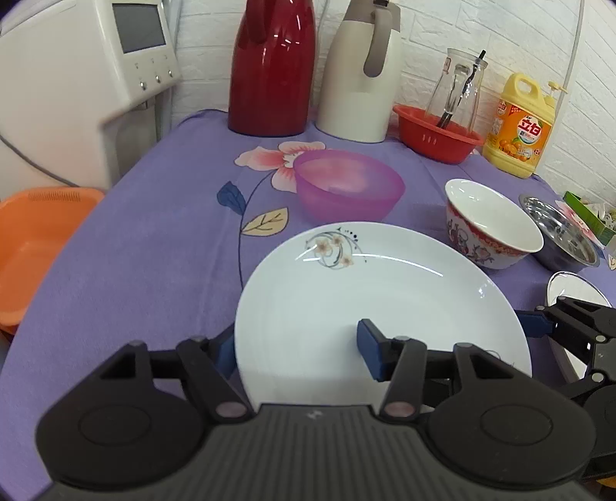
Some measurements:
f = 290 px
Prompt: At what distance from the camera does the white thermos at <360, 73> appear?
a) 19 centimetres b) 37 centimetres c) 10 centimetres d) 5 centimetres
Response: b

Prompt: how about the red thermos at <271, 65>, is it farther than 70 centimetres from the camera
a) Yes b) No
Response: b

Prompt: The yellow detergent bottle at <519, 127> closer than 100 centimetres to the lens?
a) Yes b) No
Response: a

